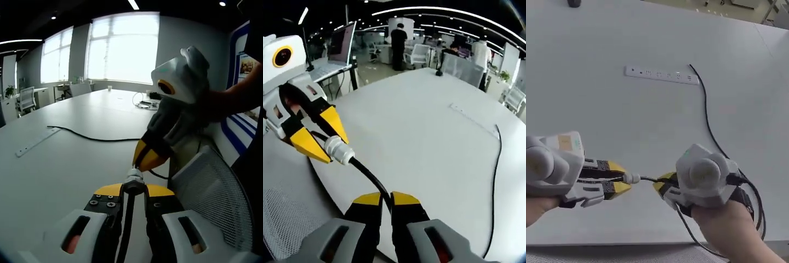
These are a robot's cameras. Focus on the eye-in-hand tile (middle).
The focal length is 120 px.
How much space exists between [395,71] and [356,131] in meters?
3.201

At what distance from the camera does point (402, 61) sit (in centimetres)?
295.1

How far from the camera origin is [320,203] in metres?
0.199

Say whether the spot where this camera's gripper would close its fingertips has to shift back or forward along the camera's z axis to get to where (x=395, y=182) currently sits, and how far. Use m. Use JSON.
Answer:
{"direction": "forward", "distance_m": 0.136}

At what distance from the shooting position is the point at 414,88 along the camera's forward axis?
61.5 cm

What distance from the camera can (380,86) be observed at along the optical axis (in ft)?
2.030

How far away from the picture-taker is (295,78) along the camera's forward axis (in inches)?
4.18

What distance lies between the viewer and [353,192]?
0.763ft

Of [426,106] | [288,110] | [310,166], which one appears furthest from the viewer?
[426,106]

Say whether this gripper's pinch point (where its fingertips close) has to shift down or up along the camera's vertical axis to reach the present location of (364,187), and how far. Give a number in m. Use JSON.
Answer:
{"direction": "down", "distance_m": 0.064}

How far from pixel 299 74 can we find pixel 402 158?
0.296 metres

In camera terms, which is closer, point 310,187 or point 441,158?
point 310,187

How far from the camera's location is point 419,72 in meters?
0.854

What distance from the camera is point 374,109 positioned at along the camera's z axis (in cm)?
45.7

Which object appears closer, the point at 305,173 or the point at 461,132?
the point at 305,173

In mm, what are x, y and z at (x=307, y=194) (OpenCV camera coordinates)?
(-209, 153, 192)

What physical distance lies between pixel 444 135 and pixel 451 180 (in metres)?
0.162

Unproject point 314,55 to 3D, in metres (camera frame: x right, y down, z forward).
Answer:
(-3.111, -3.153, 3.089)

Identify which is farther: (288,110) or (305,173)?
(305,173)

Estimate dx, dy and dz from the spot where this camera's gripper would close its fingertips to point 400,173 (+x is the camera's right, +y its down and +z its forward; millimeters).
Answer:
(24, 37, 152)

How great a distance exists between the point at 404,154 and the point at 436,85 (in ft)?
1.888

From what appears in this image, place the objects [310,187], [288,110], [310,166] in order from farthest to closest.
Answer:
[310,166]
[310,187]
[288,110]

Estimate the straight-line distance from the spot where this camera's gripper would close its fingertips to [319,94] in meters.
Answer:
0.145

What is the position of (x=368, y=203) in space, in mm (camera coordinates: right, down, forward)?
(-18, 54, 74)

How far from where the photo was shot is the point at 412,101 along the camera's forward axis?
51.0cm

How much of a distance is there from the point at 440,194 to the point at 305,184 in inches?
13.58

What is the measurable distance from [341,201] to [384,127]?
26.3 centimetres
